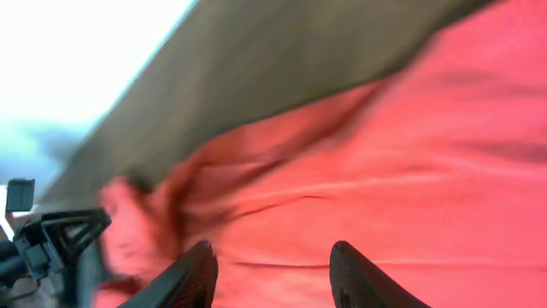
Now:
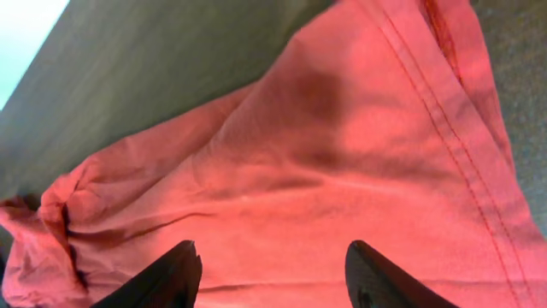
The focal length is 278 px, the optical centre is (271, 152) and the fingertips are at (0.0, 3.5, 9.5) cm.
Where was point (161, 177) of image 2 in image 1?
[277, 162]
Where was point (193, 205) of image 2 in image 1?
[308, 189]
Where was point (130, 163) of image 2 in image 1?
[246, 150]
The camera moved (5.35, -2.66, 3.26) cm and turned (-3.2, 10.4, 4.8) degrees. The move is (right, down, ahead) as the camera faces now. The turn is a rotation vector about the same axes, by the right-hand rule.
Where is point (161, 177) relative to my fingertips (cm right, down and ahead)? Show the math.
In image 1: (277, 162)
Lens distortion: small
With the camera's turn undone = (277, 162) rotated by (3.2, -10.4, -4.8) degrees = (226, 148)
Shift in x = 226 - 161 = 65 px
Pixels from centre = 226 - 271 = -45 px
Depth = (focal length * move right - pixels from centre * move ahead) / shift = (278 * 5.35 - (-45) * 3.26) / 65 = (1487.3 - (-146.7)) / 65 = 1634 / 65 = 25.1 cm
Right of the camera = (x - centre x) * depth / focal length = (161 - 271) * 25.1 / 278 = -9.9 cm
Down from the camera = (y - centre y) * depth / focal length = (177 - 152) * 25.1 / 278 = 2.3 cm
Offset = (right, down, depth) - fingertips = (-9.9, 2.3, 25.1) - (0.0, 3.5, 9.5) = (-9.9, -1.2, 15.6) cm
Between the fingers? no
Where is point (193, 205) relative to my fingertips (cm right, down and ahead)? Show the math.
In image 1: (308, 189)
Lens distortion: small
With the camera's turn undone = (308, 189) rotated by (3.2, -10.4, -4.8) degrees = (260, 172)
Shift in x = 260 - 193 = 67 px
Pixels from centre = 260 - 271 = -11 px
Depth = (focal length * move right - pixels from centre * move ahead) / shift = (278 * 5.35 - (-11) * 3.26) / 67 = (1487.3 - (-35.86)) / 67 = 1523.16 / 67 = 22.7 cm
Right of the camera = (x - centre x) * depth / focal length = (193 - 271) * 22.7 / 278 = -6.4 cm
Down from the camera = (y - centre y) * depth / focal length = (205 - 152) * 22.7 / 278 = 4.3 cm
Offset = (right, down, depth) - fingertips = (-6.4, 4.3, 22.7) - (0.0, 3.5, 9.5) = (-6.4, 0.8, 13.2) cm
Between the fingers? no
